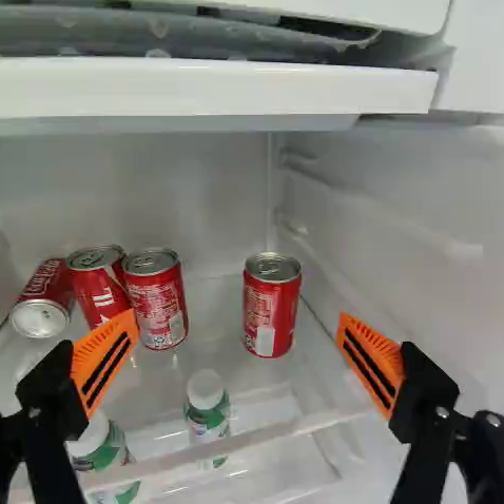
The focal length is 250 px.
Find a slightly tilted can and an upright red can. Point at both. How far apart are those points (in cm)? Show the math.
Slightly tilted can: at (99, 287), depth ≈ 25.1 cm
Upright red can: at (273, 306), depth ≈ 24.0 cm
Offset in the image plane ≈ 17.2 cm
Depth offset = 25.1 - 24.0 = 1.1 cm
Distance = sqrt(offset in the image plane^2 + depth offset^2) = sqrt(17.2^2 + 1.1^2) = 17.2 cm
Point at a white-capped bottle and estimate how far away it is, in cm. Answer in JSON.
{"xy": [208, 411], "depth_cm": 27.4}
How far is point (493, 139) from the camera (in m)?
0.125
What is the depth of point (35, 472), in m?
0.080
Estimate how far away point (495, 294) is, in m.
0.136
